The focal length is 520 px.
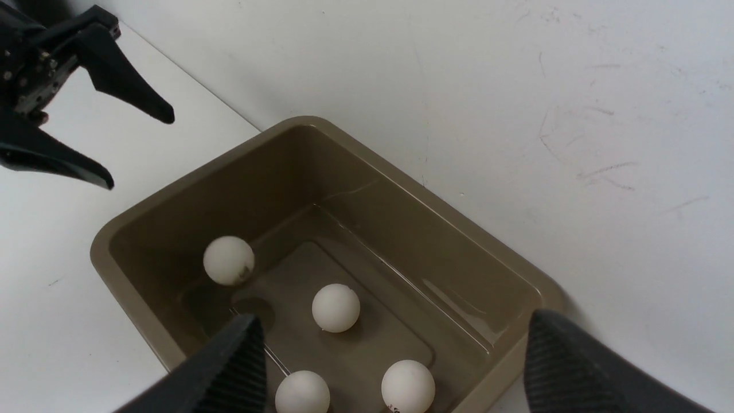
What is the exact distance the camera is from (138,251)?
1.388ft

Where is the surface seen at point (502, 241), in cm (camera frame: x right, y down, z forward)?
(9.4, 2.0, 39.4)

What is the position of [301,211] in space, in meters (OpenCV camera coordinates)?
(-0.079, -0.005, 0.532)

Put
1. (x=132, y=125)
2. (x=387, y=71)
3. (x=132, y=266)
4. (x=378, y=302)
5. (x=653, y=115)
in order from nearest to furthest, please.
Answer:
(x=653, y=115)
(x=387, y=71)
(x=132, y=266)
(x=378, y=302)
(x=132, y=125)

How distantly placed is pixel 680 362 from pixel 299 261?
0.318 metres

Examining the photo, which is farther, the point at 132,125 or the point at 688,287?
the point at 132,125

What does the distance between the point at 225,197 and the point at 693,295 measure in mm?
359

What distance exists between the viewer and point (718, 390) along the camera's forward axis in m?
0.317

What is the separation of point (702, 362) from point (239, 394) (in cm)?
31.2

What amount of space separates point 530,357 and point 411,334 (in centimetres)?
33.3

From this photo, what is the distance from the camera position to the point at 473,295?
0.423 meters

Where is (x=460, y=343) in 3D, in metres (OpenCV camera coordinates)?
(0.068, 0.107, 0.435)

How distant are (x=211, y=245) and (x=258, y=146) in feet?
0.317

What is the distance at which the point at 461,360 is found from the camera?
0.425 m

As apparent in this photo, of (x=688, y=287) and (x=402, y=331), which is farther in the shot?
(x=402, y=331)

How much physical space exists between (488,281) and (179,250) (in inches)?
10.40

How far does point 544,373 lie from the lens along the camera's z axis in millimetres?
107

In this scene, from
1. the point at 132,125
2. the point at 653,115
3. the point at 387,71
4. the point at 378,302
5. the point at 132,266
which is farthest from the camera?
the point at 132,125

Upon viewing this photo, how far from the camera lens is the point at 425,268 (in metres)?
0.455

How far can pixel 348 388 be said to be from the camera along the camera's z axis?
16.33 inches

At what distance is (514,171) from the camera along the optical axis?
0.338 meters

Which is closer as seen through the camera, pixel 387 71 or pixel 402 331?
pixel 387 71

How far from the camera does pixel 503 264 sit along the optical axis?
0.380m
